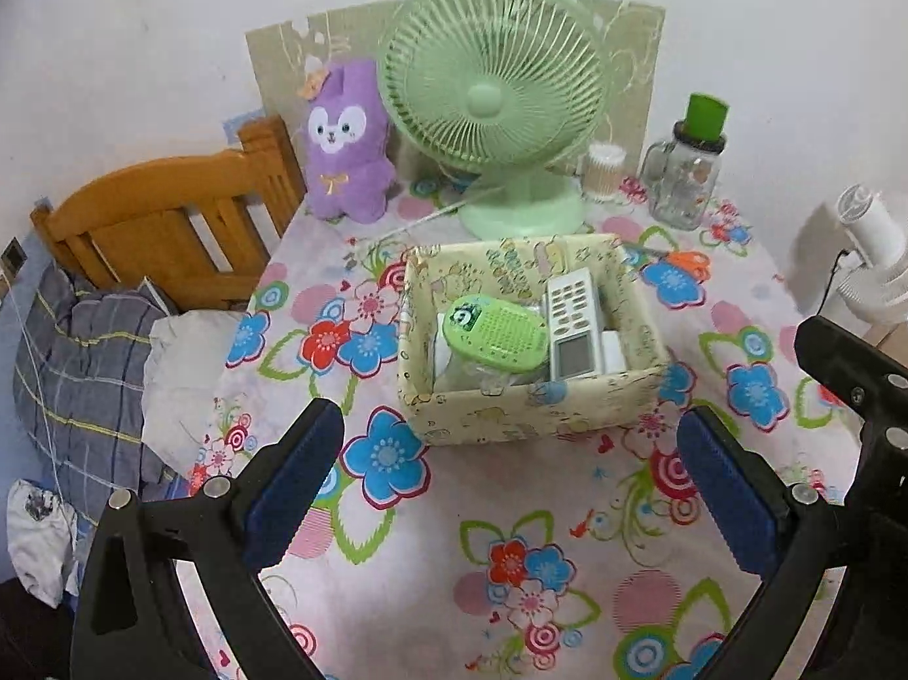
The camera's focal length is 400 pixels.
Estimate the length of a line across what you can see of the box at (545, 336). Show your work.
Real span ≈ 20.0 cm
Opposite edges: (398, 349), (655, 327)
Span in the image = √((655 − 398)² + (349 − 327)²) = 258 px
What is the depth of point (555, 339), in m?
0.350
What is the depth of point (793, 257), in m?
0.801
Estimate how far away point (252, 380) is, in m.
0.375
